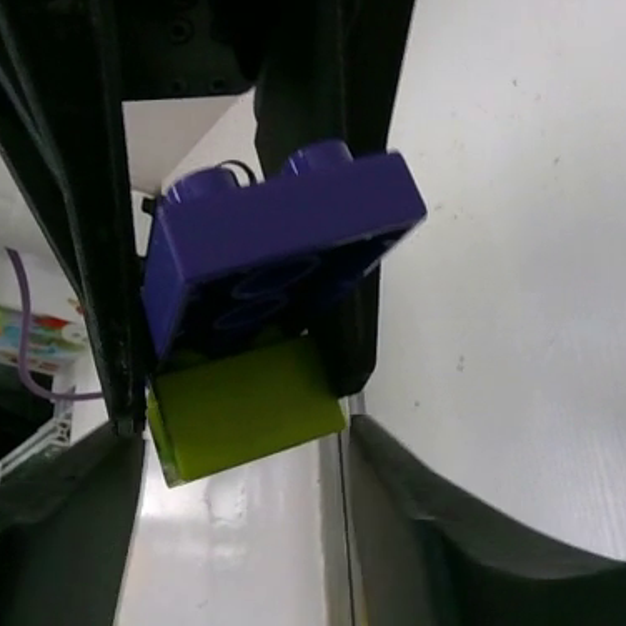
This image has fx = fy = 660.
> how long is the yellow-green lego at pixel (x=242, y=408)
3.3 centimetres
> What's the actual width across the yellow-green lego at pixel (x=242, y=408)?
1.8 centimetres
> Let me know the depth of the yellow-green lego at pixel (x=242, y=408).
11.5 centimetres
